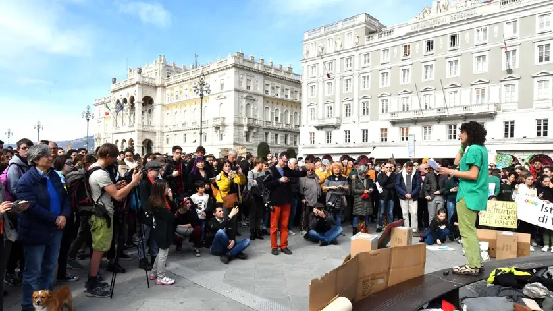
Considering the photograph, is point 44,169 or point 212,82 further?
point 212,82

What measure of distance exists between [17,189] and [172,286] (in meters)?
2.52

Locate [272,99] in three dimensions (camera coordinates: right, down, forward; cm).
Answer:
(-58, -884, 5269)

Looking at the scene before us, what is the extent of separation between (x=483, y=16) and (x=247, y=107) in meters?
30.5

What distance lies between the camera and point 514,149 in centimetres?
2844

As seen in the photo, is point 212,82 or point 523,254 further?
point 212,82

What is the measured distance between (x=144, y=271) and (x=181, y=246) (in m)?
1.43

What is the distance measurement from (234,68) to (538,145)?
35.8 m

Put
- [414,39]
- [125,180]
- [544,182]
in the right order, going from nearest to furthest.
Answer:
1. [125,180]
2. [544,182]
3. [414,39]

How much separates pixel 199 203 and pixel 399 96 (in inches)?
1265

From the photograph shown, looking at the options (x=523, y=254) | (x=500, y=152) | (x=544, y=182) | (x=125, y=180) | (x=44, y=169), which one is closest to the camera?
(x=44, y=169)

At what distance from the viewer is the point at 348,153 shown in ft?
126

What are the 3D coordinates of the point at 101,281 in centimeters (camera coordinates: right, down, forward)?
(-280, 201, 531)

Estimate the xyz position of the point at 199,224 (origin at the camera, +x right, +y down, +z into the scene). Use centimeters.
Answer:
(-169, 151, 729)

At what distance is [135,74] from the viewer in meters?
59.2

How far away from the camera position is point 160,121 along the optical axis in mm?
58594

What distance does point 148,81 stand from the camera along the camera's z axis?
2320 inches

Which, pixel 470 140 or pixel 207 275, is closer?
pixel 470 140

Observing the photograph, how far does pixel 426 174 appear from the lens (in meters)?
9.55

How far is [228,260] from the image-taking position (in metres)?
6.48

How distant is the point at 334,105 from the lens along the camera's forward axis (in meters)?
39.7

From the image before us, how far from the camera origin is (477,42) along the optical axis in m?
30.5

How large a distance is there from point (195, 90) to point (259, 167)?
70.6ft
